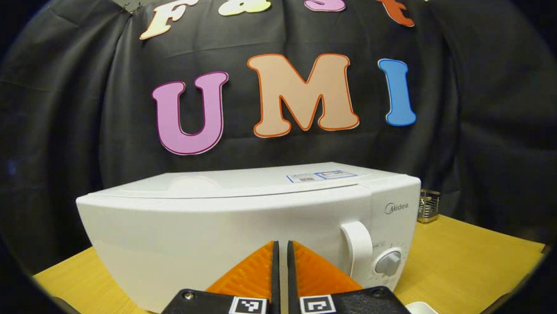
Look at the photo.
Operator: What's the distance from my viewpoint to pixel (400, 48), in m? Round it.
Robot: 0.62 metres
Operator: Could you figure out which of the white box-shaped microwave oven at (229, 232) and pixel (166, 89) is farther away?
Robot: Pixel (166, 89)
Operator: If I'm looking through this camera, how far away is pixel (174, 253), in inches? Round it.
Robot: 6 inches
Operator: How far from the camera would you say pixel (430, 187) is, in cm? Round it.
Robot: 67 centimetres
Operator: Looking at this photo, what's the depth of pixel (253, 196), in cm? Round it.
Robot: 18 centimetres
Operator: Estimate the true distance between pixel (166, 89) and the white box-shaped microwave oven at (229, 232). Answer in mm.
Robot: 706 millimetres
